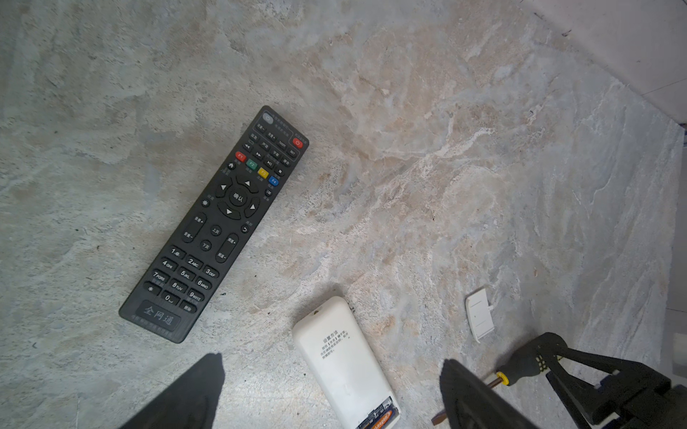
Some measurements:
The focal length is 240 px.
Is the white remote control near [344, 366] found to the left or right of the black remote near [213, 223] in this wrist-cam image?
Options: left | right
right
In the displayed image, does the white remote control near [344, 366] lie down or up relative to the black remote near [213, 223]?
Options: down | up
down
